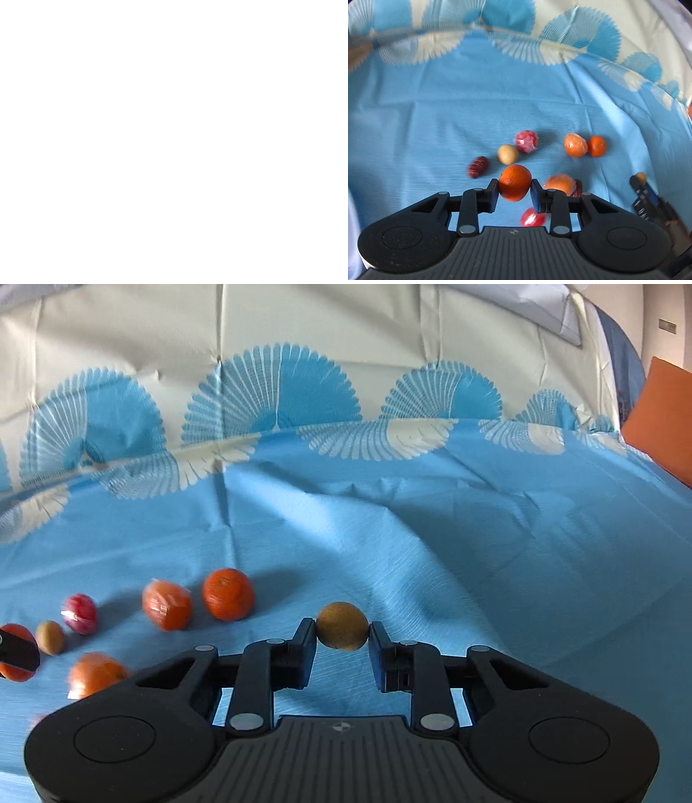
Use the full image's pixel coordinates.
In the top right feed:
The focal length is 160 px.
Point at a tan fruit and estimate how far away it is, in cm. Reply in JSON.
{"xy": [508, 154], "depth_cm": 20.7}
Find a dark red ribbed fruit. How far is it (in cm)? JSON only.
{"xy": [478, 167], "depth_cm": 19.8}
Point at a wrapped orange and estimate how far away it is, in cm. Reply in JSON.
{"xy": [575, 145], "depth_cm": 23.3}
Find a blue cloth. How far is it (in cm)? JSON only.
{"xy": [434, 120], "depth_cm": 22.2}
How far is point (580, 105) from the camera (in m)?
0.294
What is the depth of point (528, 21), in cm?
30.3
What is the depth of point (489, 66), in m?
0.287
